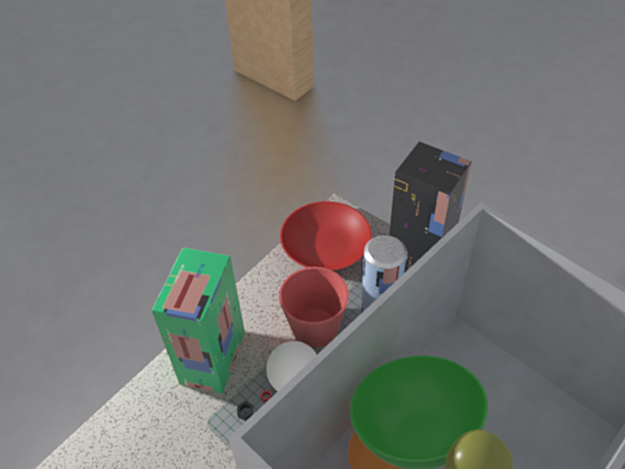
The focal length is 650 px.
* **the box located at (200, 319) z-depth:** 70.0 cm
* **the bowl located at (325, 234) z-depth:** 99.0 cm
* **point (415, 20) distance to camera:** 263.5 cm
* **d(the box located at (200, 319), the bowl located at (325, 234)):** 33.5 cm
